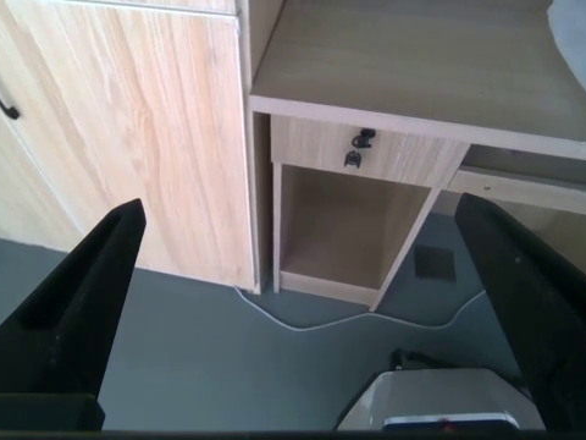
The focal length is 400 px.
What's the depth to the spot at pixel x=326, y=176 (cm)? 117.9 cm or so.
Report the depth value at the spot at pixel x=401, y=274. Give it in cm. The camera is 121.5 cm from the spot at pixel x=401, y=274.
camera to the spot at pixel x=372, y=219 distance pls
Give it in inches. Maybe 46.0 in.
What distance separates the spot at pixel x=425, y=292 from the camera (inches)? 46.7 in or so.
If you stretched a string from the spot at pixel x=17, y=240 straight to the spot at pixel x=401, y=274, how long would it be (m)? Roughly 1.123 m.
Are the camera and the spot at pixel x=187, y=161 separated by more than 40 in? nope
